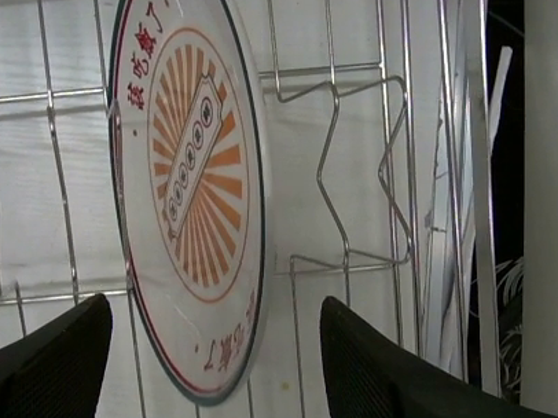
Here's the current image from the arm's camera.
1. Poking the plate seen at (x=187, y=120) so it moves toward the image's vertical centre line: left or right side?
Left
2. Which half of the photo, left or right, would you crop off to keep the part of the plate seen at (x=187, y=120)?
Right
